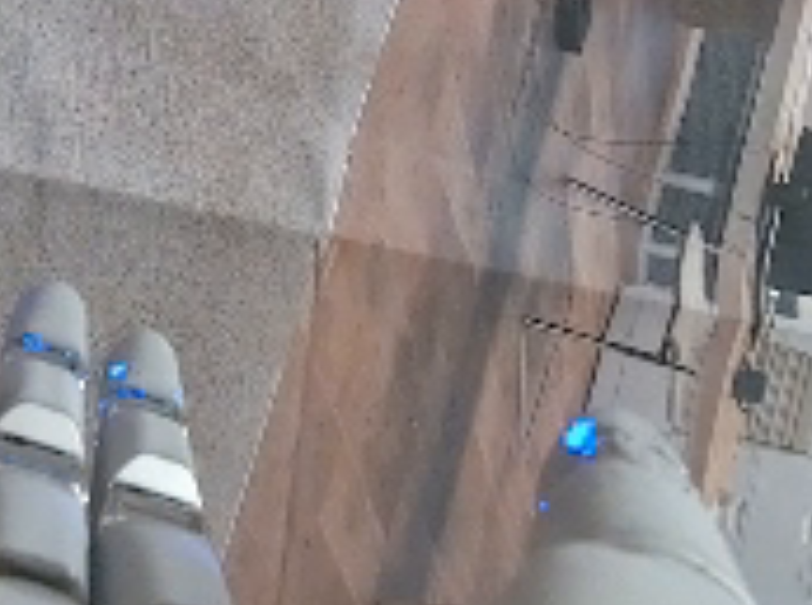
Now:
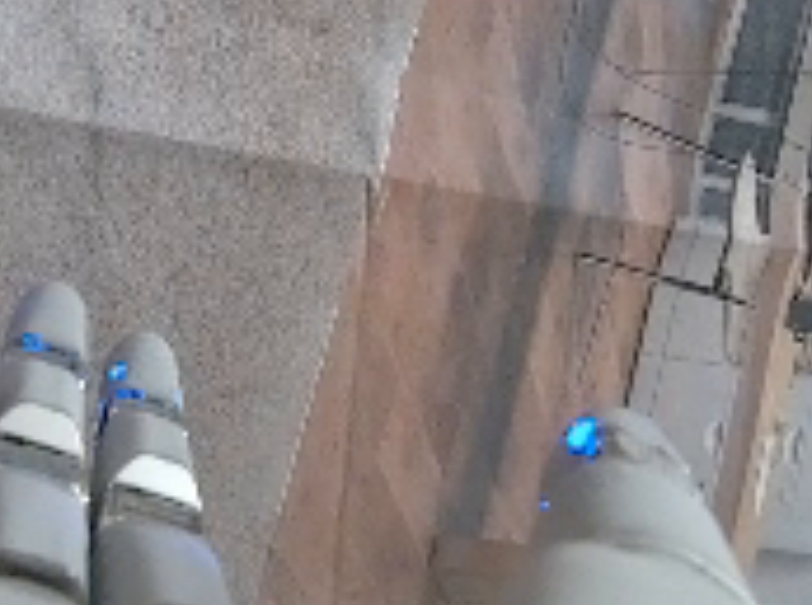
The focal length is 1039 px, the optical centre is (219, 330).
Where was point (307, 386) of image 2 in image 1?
[250, 444]
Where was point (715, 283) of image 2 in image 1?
[661, 350]
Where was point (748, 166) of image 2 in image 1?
[696, 235]
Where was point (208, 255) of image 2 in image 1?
[153, 310]
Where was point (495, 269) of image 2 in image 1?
[442, 332]
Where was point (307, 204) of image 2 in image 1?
[255, 260]
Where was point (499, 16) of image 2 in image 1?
[449, 80]
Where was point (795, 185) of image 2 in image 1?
[741, 255]
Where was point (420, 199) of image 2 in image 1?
[367, 259]
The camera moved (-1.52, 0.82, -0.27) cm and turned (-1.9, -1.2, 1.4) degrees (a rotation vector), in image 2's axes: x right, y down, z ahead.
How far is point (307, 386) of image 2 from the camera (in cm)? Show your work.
Same point in image 1: (250, 444)
Lens distortion: small
With the camera's turn undone = (250, 444) rotated by (1.9, 1.2, -1.4) degrees = (274, 408)
Disparity in x = 274 − 307 = -33 px
Pixels from centre = 274 − 219 = 55 px
Depth = (focal length × move right − pixels from centre × move ahead) / disparity = (1039 × (-1.52) − 55 × (-0.27)) / (-33) = (-1579.28 − (-14.85)) / (-33) = -1564.43 / (-33) = 47.4 cm
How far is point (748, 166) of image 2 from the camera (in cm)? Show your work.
Same point in image 1: (696, 235)
Lens distortion: small, but non-square pixels can throw off triangulation
Depth ≈ 50.6 cm
